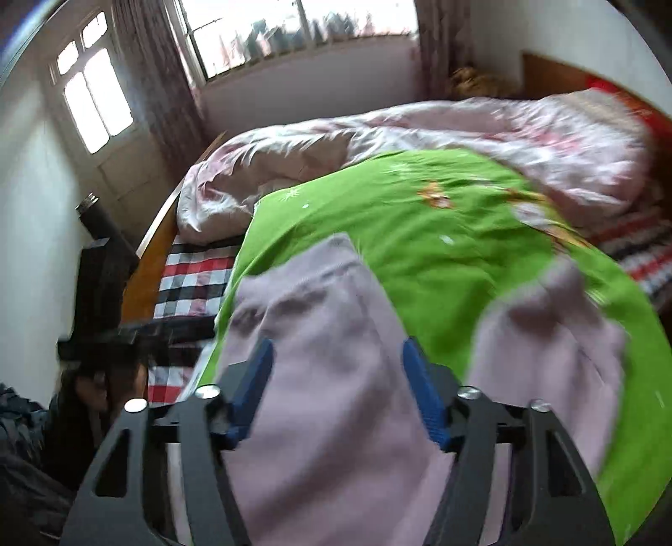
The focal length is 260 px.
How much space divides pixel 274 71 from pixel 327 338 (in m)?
1.866

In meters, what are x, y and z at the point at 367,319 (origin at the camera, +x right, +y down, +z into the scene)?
(0.026, 0.033, 0.215)

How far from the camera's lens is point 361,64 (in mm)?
1314

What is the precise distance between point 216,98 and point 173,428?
2.014 m

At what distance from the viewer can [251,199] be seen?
2.086 feet

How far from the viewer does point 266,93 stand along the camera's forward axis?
1.397m

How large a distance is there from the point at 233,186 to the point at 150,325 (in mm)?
583

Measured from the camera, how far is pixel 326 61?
1284 mm

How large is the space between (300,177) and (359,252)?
43.3cm

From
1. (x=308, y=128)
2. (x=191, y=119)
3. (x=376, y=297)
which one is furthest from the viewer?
(x=191, y=119)

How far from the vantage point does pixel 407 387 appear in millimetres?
176

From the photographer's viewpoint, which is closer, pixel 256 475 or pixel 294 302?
pixel 256 475

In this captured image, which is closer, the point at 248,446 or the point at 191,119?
the point at 248,446

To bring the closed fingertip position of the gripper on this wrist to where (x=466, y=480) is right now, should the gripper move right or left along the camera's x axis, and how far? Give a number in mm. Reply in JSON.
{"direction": "right", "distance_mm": 30}

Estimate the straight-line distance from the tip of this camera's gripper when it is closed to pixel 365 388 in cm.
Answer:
7.5

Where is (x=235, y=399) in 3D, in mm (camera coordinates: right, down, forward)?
(-35, 41, 78)

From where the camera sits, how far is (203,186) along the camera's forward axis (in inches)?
26.55

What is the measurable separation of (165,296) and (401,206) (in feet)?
1.894

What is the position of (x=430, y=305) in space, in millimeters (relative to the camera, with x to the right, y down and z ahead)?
(86, 24, 226)

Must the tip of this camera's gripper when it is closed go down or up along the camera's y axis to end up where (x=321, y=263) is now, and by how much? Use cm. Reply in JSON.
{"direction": "up", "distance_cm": 5.3}

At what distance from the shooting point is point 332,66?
1.313 m

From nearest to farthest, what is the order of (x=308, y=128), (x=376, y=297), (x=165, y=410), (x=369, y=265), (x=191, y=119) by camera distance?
(x=165, y=410) < (x=376, y=297) < (x=369, y=265) < (x=308, y=128) < (x=191, y=119)

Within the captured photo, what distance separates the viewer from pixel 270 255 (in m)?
0.335

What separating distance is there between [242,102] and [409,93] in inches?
47.13

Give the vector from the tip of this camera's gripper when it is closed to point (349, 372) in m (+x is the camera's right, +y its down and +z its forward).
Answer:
(0.009, 0.037, 0.067)

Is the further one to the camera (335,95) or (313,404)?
(335,95)

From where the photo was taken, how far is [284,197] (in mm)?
457
